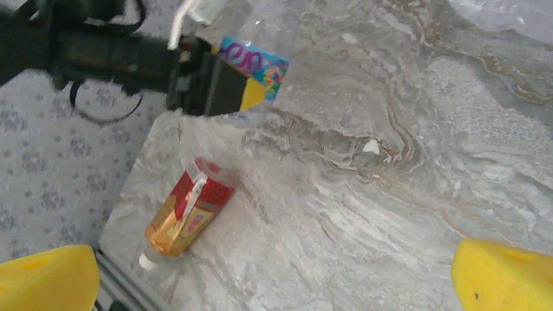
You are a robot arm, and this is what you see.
In the camera image, which side of the bottle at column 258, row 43 is the hand on: right or left? Right.
Will the fingertips stop short of the bottle if the gripper is pushed forward 100mm? Yes.
